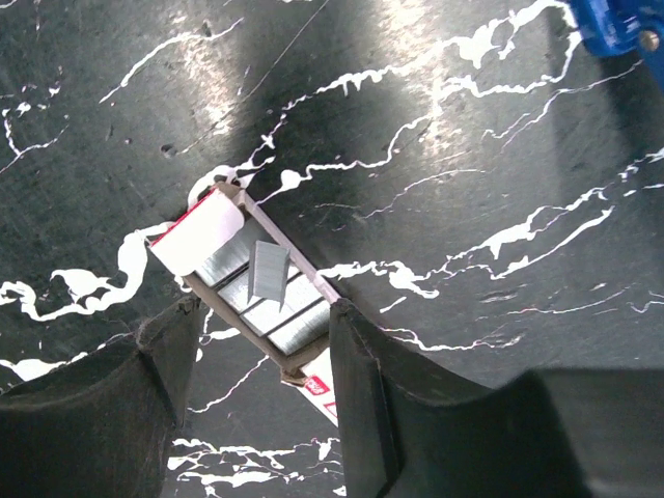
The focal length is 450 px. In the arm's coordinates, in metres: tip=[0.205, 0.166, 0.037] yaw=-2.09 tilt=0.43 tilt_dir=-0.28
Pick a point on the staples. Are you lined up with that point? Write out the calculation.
Staples: at (245, 254)
Where the gripper would land: (267, 284)
Error right in the picture: about -0.009 m
Error up in the picture: about 0.010 m
Picture right, in the arm's axes = (cos(yaw), sin(yaw)) = (cos(-2.09), sin(-2.09)) = (-0.496, -0.868)
Picture up, in the arm's axes = (-sin(yaw), cos(yaw)) = (0.868, -0.496)
Move = error right * picture right + error up * picture up = -0.009 * (-0.496, -0.868) + 0.010 * (0.868, -0.496) = (0.013, 0.003) m
New position = tip + move = (0.205, 0.166) + (0.013, 0.003) = (0.218, 0.169) m
Distance to move = sqrt(0.013^2 + 0.003^2) = 0.013 m
Lined up (within 0.02 m)? 0.013 < 0.02, so yes
